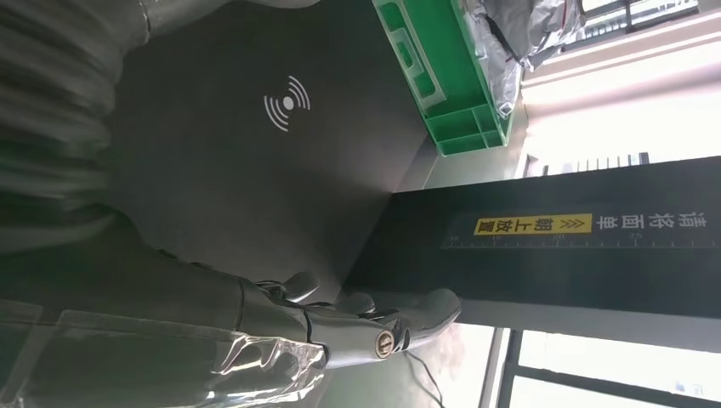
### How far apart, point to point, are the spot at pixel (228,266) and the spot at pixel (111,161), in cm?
9.7 cm.

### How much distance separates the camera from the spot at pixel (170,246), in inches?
8.8 in.

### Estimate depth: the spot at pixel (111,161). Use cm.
20.0 cm.

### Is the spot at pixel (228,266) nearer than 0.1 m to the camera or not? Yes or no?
No.

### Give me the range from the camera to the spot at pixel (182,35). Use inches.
9.4 in.

